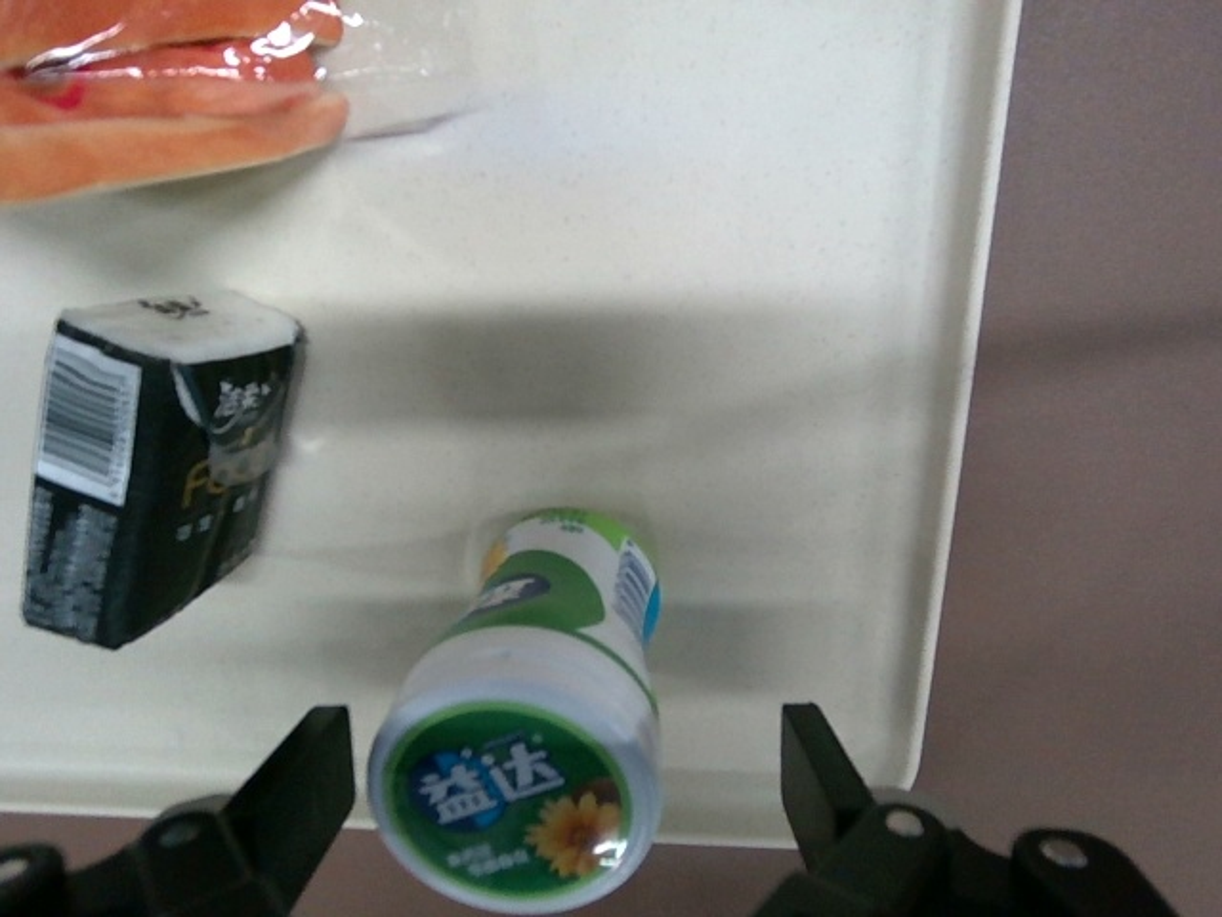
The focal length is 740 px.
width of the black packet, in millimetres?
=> 54 mm
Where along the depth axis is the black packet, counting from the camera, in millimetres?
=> 152 mm
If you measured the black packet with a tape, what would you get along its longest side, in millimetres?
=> 78 mm
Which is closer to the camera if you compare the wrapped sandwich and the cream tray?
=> the wrapped sandwich
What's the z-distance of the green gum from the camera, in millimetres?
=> 128 mm
